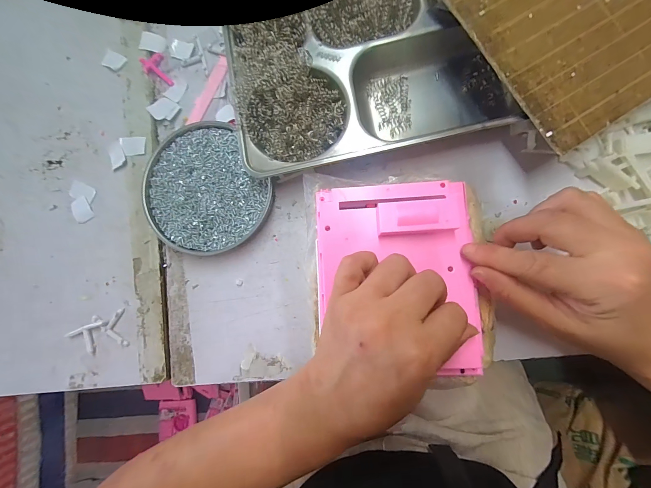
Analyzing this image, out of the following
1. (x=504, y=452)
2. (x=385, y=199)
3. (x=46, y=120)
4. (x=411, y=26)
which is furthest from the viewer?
(x=46, y=120)

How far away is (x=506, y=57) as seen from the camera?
245 mm

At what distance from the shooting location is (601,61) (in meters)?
0.248

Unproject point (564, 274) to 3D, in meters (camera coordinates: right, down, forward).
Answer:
(0.144, 0.018, 0.174)

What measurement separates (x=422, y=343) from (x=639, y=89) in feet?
0.970

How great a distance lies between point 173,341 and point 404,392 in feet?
0.837

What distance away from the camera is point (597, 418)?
0.687 metres

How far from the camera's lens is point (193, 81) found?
1.092 feet

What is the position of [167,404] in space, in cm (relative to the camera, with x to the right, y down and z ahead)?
(-51.9, 52.7, 95.1)

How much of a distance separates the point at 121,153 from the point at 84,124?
0.215 ft

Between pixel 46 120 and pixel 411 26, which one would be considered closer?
pixel 411 26

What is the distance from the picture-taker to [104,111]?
13.12 inches

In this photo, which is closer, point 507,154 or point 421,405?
point 507,154

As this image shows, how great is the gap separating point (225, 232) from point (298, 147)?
11.5cm

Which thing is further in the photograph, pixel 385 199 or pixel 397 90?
pixel 397 90

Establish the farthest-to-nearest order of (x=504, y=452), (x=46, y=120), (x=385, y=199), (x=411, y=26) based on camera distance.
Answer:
(x=46, y=120) > (x=504, y=452) > (x=411, y=26) > (x=385, y=199)

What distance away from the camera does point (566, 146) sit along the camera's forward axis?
0.777ft

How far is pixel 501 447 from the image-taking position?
31.2cm

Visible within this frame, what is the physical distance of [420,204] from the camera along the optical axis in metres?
0.226

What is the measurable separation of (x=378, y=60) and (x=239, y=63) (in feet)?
0.459

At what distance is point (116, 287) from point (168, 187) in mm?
124

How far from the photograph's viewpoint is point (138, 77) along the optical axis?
335mm

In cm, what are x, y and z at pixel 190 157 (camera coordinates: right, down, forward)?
(-14.2, -9.1, 30.4)
